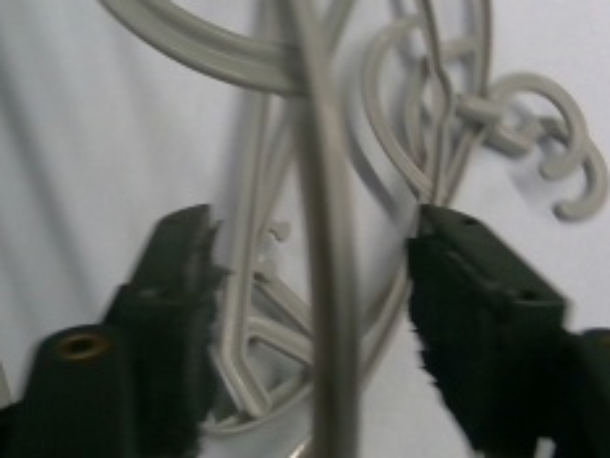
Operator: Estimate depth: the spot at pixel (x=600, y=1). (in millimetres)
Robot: 413 millimetres
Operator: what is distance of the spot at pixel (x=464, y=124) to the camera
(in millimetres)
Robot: 330 millimetres
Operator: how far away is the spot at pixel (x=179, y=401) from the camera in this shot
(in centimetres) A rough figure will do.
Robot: 8 centimetres
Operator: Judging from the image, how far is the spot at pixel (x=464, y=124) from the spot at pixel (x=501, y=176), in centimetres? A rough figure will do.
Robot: 4 centimetres
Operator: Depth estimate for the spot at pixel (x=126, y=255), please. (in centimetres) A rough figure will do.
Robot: 25 centimetres
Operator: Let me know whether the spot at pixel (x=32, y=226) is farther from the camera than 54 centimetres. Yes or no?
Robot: No
